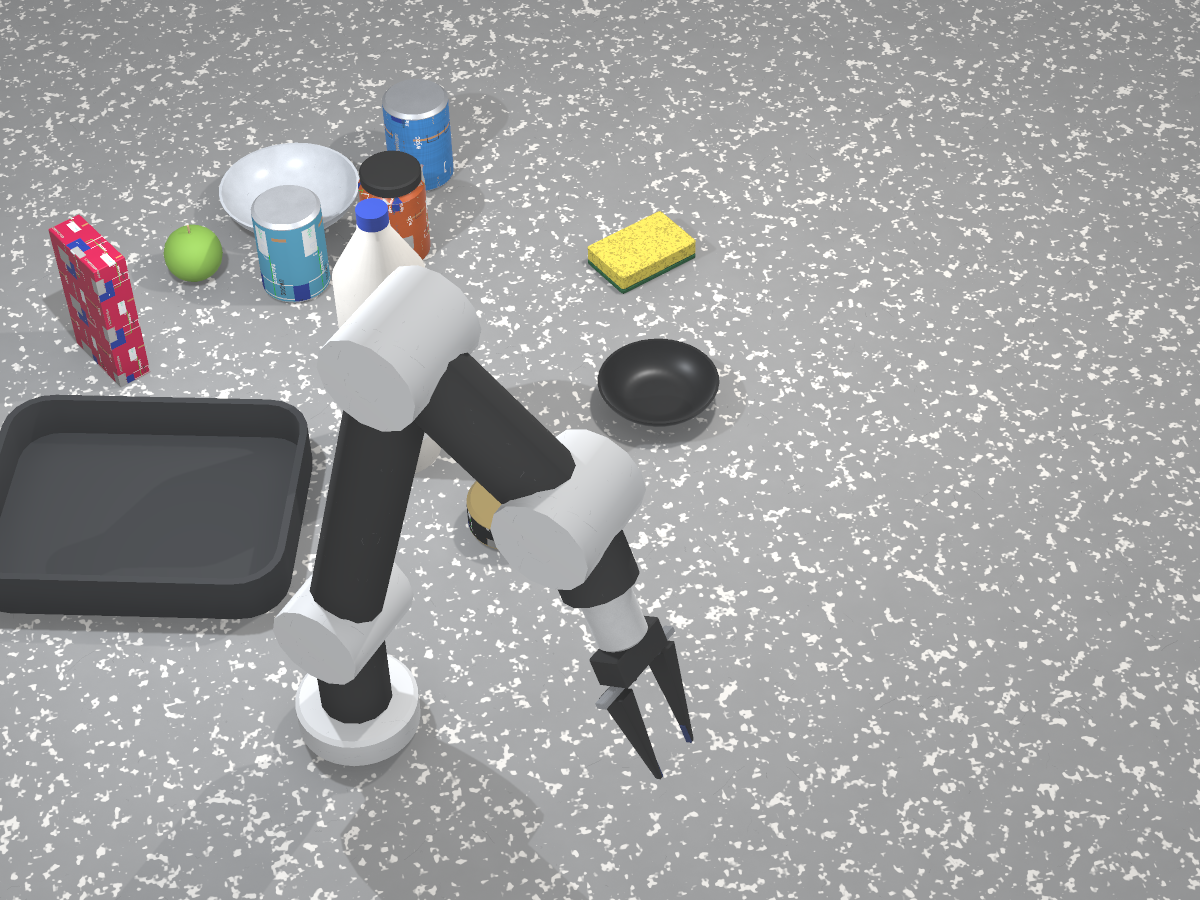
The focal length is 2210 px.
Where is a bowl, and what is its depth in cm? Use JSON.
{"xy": [658, 382], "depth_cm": 230.0}
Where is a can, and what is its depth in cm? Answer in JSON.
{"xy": [420, 127], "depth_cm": 245.7}
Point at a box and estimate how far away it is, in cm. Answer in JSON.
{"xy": [100, 300], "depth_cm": 222.3}
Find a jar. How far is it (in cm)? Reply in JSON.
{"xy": [400, 195], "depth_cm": 236.0}
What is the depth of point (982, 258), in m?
2.434
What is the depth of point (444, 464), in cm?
222.7
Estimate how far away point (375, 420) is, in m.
1.609
